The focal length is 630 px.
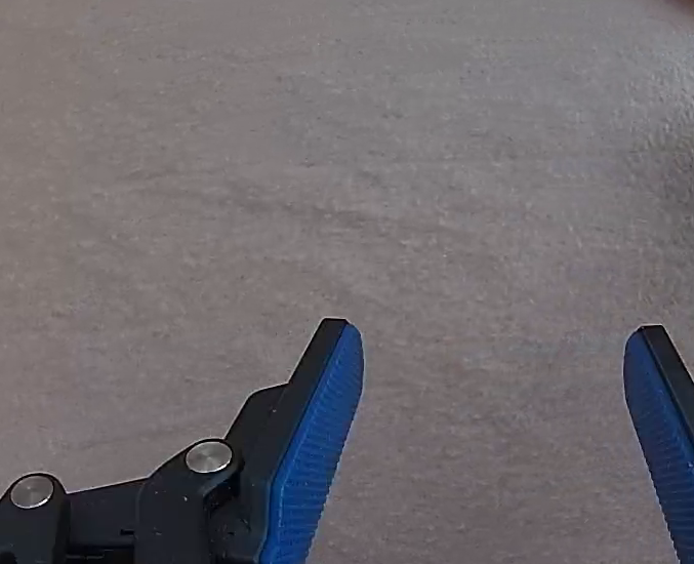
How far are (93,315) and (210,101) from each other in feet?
0.249

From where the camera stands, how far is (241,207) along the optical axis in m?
0.184

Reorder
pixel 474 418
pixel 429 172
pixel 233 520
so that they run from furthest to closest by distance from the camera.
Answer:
pixel 429 172
pixel 474 418
pixel 233 520

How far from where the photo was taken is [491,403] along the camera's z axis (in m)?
0.172

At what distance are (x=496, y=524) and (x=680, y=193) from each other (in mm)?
126

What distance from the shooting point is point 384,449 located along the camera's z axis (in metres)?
0.167

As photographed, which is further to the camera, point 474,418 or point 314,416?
point 474,418

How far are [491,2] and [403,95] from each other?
0.056 m

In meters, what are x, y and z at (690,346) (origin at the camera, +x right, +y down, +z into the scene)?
(0.106, 0.024, 0.178)

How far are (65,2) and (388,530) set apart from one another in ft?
0.670

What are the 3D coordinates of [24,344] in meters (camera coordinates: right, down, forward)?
(-0.096, 0.022, 0.169)

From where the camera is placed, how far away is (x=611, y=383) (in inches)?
6.85

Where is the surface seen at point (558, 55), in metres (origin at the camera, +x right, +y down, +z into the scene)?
(0.075, -0.081, 0.206)

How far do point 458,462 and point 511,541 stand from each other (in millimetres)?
27

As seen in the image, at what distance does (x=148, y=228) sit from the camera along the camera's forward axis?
0.593 ft

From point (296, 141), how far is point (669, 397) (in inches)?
5.42

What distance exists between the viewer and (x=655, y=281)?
7.21 inches

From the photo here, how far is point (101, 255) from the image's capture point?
6.99 inches

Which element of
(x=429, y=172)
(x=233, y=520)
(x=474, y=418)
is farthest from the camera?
(x=429, y=172)

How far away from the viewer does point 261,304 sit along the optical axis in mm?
177

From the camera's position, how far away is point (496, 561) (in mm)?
159

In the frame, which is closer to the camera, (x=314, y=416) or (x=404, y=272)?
(x=314, y=416)

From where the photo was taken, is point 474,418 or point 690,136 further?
point 690,136
